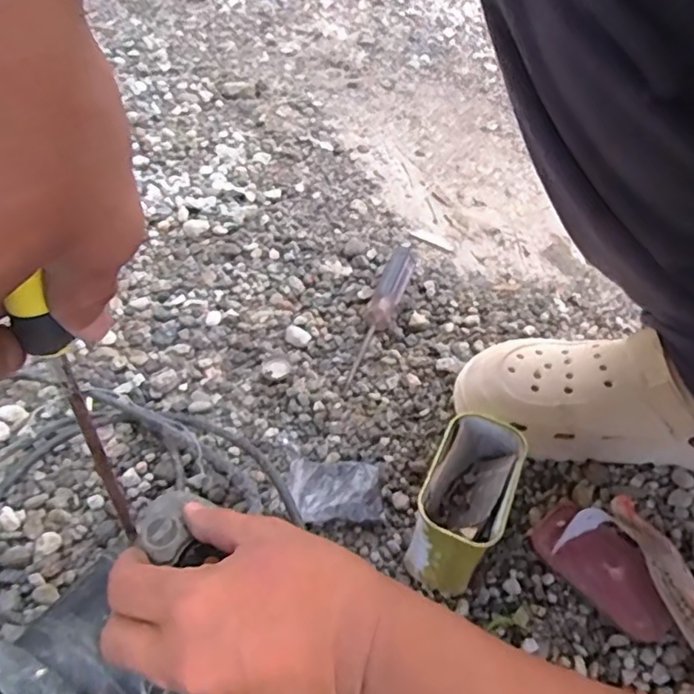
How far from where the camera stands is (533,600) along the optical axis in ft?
1.366

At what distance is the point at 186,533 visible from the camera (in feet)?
1.089

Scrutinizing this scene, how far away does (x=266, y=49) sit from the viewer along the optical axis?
102.2cm

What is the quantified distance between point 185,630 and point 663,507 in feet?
1.292

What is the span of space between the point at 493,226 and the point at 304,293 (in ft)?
0.936

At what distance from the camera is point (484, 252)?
709mm

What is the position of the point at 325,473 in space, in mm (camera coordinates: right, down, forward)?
(-16, 98, 456)

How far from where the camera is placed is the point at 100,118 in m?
0.140

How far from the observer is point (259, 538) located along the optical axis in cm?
28.3

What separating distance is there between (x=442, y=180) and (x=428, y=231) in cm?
13.5

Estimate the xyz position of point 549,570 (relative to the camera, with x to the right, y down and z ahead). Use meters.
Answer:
(0.146, 0.162, 0.428)

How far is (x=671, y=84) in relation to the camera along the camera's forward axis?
0.292 metres

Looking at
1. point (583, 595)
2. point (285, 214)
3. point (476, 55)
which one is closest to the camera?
point (583, 595)

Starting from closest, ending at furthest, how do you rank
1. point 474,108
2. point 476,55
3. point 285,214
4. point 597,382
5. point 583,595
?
point 583,595
point 597,382
point 285,214
point 474,108
point 476,55

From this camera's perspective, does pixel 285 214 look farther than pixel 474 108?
No

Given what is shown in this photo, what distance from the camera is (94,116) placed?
13.8 cm

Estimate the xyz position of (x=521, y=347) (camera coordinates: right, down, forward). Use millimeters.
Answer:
(151, 0, 513)

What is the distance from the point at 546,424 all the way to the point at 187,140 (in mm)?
600

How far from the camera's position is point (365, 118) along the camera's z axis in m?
0.901

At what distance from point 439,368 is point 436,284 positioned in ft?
0.410

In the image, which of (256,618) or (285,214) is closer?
(256,618)

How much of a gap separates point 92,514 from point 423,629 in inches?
11.31

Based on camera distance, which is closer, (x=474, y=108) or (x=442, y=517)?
(x=442, y=517)
